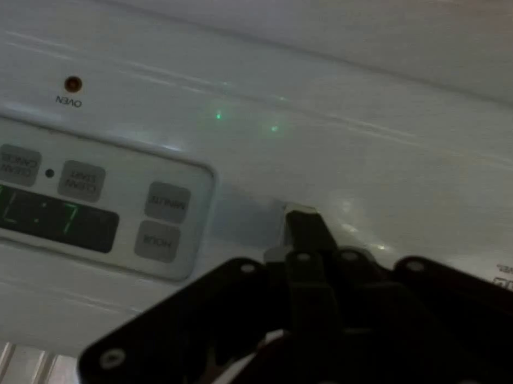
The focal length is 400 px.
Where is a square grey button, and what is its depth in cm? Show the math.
Position in the image: (157, 240)
Opposite edges: (137, 236), (178, 246)
Span in the image = √((178 - 137)² + (246 - 236)²) = 42 px
Physical span ≈ 1.9 cm
Distance = focal length · physical span / span in the image = 400 · 1.9 / 42 = 18.1 cm
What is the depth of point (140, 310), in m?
0.178
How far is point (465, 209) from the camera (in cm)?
18.3
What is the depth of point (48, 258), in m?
0.178
